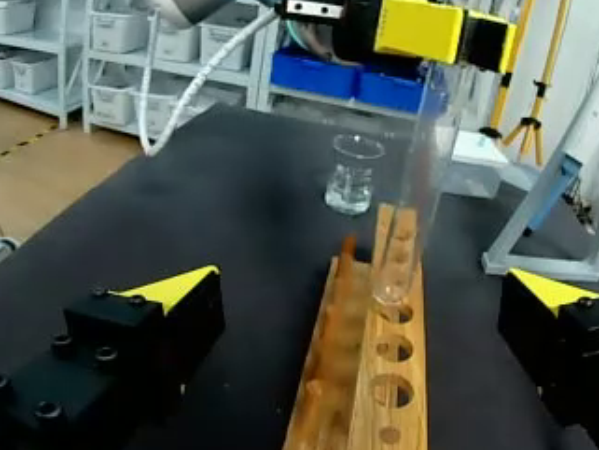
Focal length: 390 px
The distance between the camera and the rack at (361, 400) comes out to 0.177 m.
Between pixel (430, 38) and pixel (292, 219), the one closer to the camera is pixel (430, 38).
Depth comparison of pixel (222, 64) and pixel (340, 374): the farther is pixel (222, 64).
